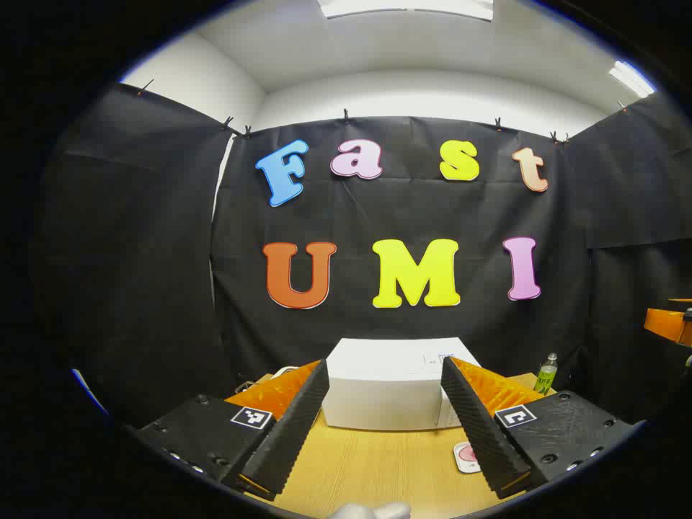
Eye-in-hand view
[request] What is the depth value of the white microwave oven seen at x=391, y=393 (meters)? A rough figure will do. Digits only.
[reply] 0.42
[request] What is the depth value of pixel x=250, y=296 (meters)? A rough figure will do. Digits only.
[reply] 0.88
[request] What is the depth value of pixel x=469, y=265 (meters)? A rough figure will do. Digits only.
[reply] 0.79
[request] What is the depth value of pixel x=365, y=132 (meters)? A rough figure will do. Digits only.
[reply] 0.94
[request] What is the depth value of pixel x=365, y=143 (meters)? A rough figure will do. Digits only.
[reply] 0.92
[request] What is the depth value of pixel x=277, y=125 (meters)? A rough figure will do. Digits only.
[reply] 1.03
